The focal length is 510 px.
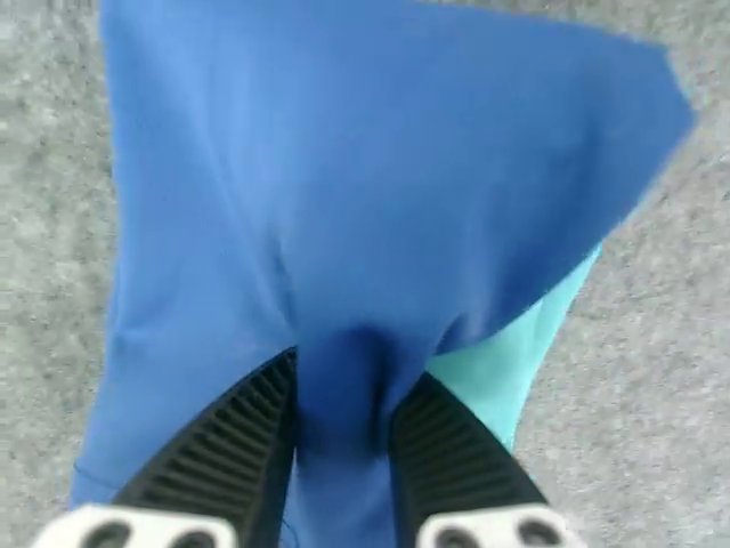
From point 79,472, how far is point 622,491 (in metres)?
0.23

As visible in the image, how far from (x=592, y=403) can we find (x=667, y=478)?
0.06 meters

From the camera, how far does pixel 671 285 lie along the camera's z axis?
21.9cm

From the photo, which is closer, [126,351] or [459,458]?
[459,458]

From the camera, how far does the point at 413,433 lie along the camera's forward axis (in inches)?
3.96

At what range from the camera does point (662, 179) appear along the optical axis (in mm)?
208

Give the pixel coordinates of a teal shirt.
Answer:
(512, 371)

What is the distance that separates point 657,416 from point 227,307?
19.4 centimetres

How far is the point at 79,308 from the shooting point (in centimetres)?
19.2

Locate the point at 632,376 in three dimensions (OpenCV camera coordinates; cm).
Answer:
(11.2, 4.5, 22.7)

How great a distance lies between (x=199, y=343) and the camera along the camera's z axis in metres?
0.17

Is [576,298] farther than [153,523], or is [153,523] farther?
[576,298]

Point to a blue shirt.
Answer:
(341, 171)

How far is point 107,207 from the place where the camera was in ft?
0.61

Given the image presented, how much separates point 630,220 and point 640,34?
7.1cm

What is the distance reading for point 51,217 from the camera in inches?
7.23

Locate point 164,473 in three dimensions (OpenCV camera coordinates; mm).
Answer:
(-35, 33, 85)

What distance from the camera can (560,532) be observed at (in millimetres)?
74

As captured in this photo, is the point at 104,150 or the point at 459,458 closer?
the point at 459,458
